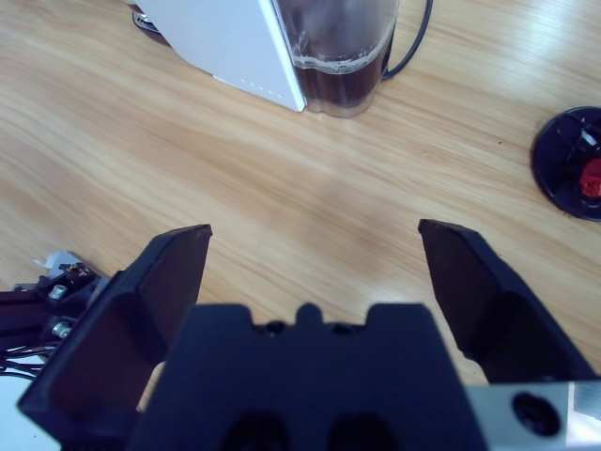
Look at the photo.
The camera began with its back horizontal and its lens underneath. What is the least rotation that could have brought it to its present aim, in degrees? 15
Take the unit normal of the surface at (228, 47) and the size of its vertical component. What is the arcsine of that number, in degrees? 1
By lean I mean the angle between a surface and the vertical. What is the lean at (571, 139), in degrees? 81
